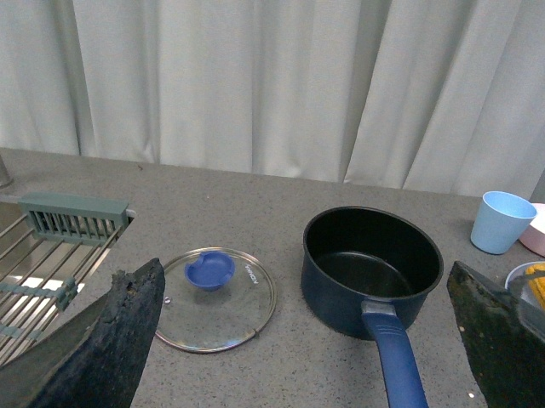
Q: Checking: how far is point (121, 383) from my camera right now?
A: Roughly 7.7cm from the viewpoint.
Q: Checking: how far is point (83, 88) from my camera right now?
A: Roughly 69.5cm from the viewpoint.
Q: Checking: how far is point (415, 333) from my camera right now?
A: Roughly 41.9cm from the viewpoint.
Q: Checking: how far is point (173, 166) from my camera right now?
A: Roughly 74.8cm from the viewpoint.
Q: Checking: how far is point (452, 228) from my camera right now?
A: Roughly 62.0cm from the viewpoint.
